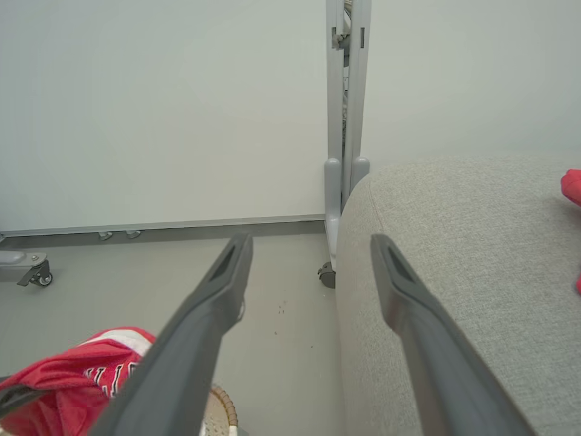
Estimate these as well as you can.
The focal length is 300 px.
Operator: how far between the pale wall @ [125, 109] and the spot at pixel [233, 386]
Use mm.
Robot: 597 mm
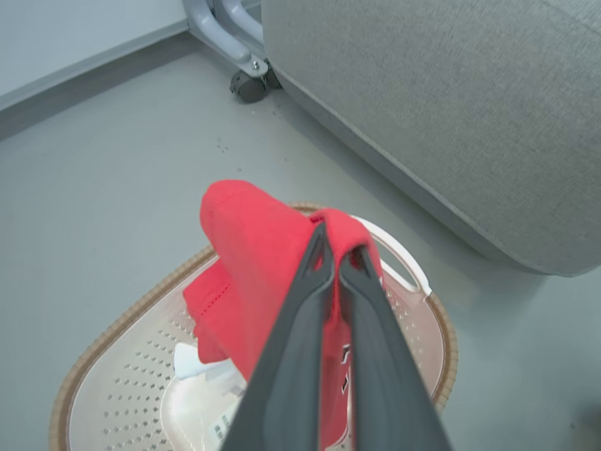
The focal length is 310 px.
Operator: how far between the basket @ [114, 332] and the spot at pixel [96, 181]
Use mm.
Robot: 334 mm
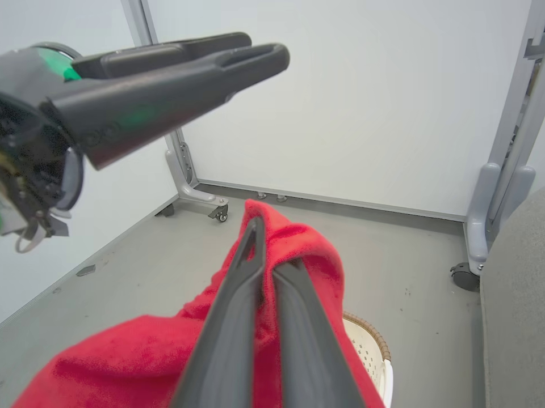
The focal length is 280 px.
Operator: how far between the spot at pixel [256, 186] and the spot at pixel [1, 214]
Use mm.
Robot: 934 mm
